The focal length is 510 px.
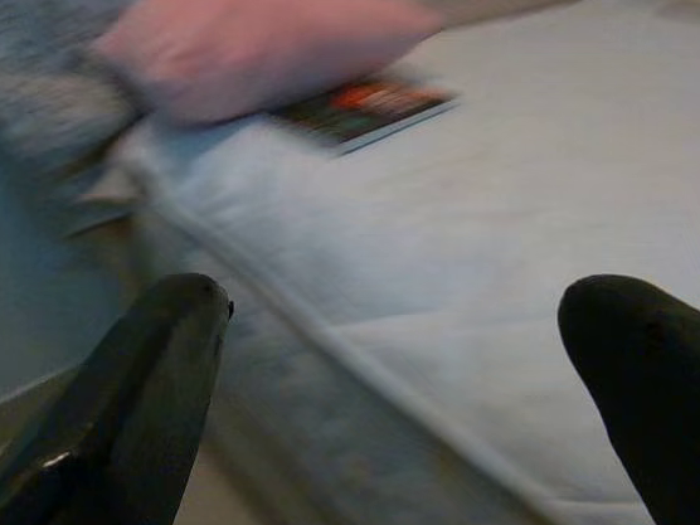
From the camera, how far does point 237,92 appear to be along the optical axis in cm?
56.5

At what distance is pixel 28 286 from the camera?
2.944ft

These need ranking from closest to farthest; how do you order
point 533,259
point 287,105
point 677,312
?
point 677,312 < point 533,259 < point 287,105

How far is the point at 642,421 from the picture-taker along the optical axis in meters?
0.079

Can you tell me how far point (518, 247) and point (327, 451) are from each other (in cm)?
27.0

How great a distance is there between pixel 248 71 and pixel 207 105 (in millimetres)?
59

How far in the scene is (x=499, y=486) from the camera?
0.331 m

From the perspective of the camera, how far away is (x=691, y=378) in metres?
0.068

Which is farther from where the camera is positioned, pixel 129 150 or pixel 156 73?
pixel 129 150

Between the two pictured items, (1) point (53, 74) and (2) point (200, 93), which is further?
(1) point (53, 74)

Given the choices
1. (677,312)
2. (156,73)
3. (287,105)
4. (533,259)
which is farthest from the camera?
(287,105)

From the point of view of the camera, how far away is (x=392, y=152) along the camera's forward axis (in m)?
0.547

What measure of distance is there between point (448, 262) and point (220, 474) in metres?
0.679

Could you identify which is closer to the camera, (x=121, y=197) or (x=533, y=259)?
(x=533, y=259)

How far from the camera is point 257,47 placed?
564mm

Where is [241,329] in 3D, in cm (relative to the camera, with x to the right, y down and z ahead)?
(-11.7, 7.2, 56.0)

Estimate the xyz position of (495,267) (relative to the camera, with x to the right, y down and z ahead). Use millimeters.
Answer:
(114, 4, 406)

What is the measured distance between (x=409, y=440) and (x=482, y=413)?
0.070 metres

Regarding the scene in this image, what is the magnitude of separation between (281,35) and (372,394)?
1.343 ft

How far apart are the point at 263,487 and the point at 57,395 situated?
2.704 ft

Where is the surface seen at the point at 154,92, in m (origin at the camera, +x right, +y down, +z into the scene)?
(-0.203, -0.176, 0.536)

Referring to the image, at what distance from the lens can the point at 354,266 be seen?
43.9 cm

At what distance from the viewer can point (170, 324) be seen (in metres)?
0.077
